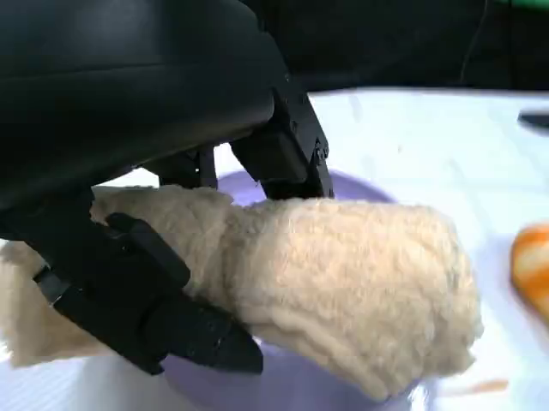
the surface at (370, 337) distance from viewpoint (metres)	0.095
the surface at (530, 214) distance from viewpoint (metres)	0.279
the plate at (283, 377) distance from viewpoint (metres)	0.177
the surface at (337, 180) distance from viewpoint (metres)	0.286
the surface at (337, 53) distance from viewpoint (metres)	0.724
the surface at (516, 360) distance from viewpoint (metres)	0.190
